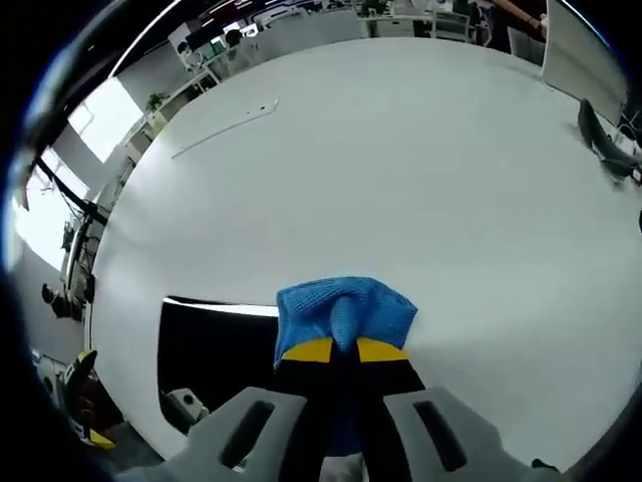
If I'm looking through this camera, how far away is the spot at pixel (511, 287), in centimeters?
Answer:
Its depth is about 11.6 centimeters.
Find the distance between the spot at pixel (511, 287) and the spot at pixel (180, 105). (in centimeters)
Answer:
approx 458.0 centimeters
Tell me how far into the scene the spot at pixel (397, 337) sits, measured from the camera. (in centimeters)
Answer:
11.3 centimeters or so.
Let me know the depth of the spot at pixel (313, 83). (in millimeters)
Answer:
Roughly 333 millimeters from the viewpoint.
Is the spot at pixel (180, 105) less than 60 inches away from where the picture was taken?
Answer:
No
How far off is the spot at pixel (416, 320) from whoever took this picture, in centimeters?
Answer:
12.8 centimeters from the camera.
